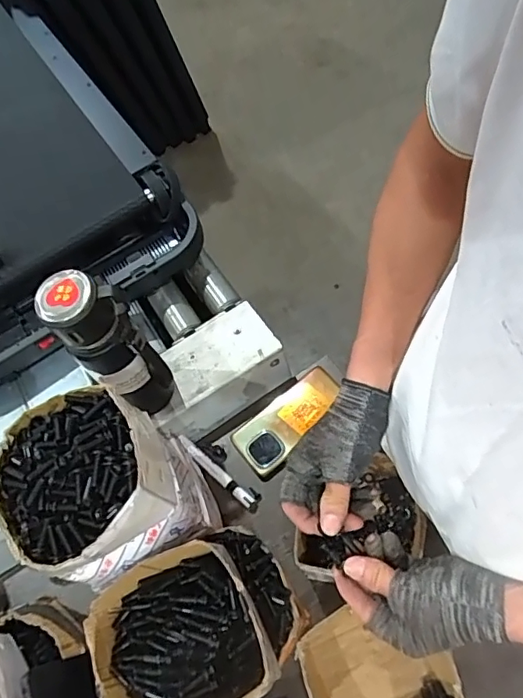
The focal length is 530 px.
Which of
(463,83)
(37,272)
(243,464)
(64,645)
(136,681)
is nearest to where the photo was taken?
(463,83)

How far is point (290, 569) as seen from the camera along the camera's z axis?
0.646 meters

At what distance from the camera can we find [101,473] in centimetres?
48.2

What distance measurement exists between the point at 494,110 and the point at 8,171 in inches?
43.25

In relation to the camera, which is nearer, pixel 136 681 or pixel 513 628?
pixel 513 628

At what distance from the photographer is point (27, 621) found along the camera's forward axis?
1.962ft

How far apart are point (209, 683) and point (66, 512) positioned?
0.710 feet

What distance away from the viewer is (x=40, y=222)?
1227mm

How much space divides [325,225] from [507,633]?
1519mm

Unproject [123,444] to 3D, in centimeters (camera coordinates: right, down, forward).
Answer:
(-12.8, 8.9, 49.2)

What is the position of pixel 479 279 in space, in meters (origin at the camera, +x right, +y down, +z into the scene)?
(0.136, -0.044, 0.331)

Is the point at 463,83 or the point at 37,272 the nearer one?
the point at 463,83

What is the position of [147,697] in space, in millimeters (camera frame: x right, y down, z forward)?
(-107, 329, 499)

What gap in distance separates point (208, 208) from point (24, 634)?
1603mm

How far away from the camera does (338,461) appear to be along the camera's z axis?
467 millimetres

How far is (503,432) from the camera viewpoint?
0.350 meters

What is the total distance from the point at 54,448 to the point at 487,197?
0.423 metres

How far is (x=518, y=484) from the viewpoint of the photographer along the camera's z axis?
13.82 inches

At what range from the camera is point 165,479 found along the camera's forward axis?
529 mm

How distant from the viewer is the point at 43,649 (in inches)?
23.94

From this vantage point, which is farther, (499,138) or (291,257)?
(291,257)

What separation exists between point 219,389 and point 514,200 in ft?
1.643

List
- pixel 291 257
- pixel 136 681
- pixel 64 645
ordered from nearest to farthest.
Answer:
pixel 136 681
pixel 64 645
pixel 291 257
